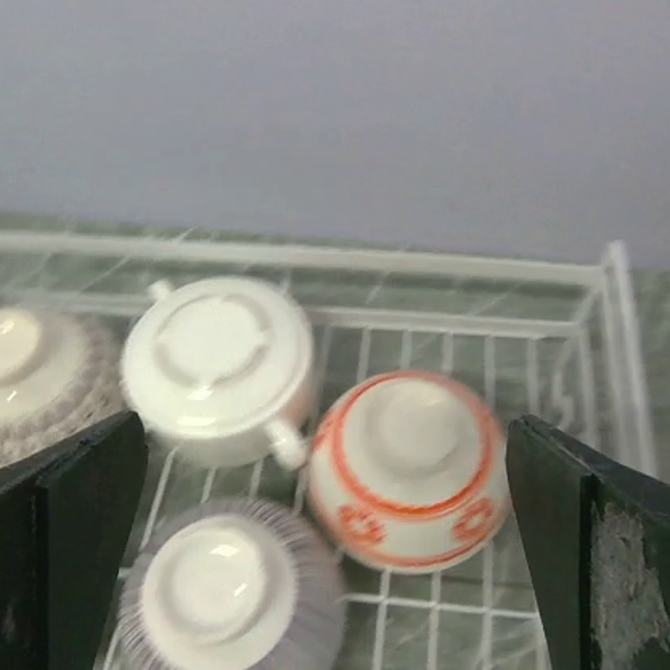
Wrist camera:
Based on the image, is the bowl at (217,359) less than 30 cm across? yes
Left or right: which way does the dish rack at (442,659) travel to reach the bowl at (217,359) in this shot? left
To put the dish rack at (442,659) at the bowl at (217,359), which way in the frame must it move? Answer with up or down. up
